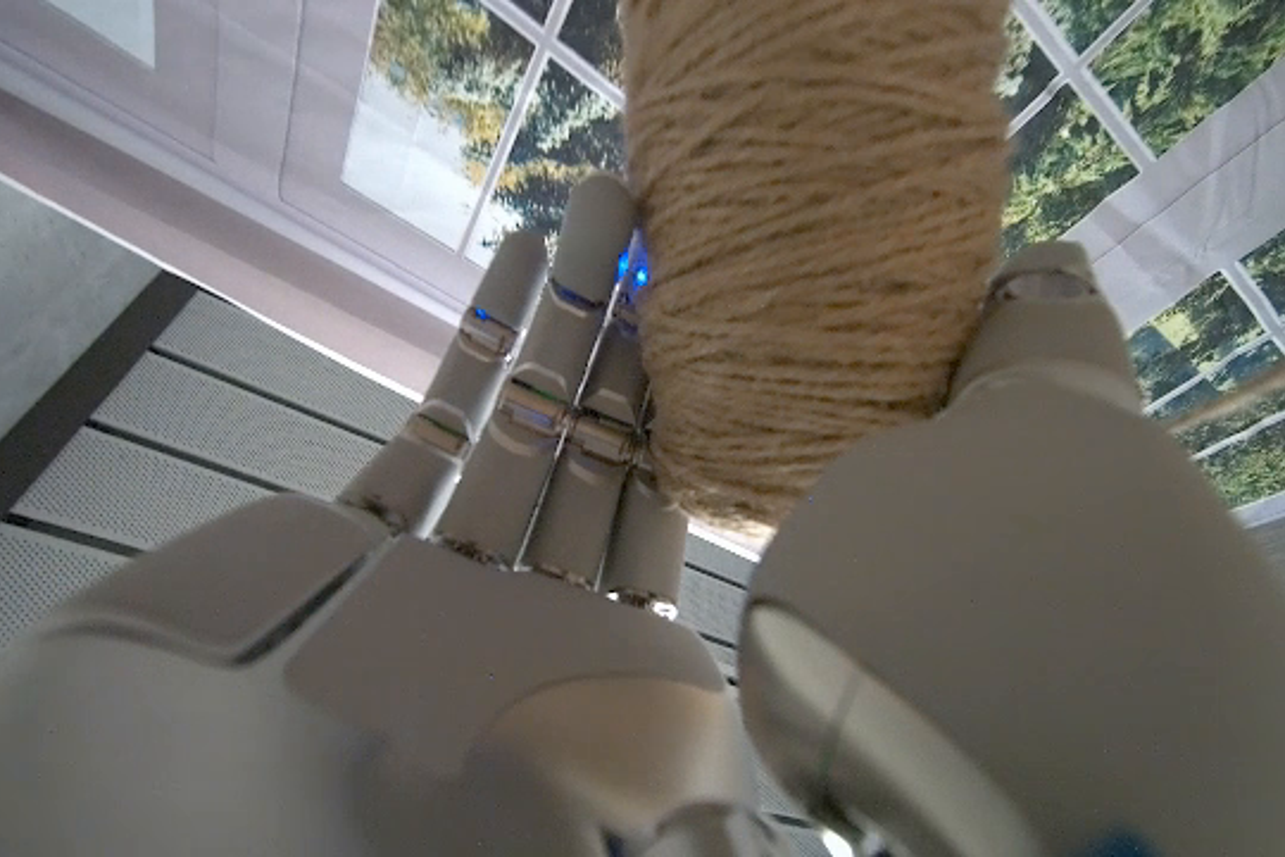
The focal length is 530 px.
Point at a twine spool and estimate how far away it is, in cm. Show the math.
Position in the image: (817, 120)
Edge pixels: (653, 263), (993, 263)
Size in the image = 993 - 653 = 340 px
True size ≈ 5.6 cm
Depth = focal length · true size / size in the image = 530 · 5.6 / 340 = 8.7 cm
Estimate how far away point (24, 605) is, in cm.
87.9
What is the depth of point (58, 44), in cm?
43.7
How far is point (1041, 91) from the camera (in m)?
0.40
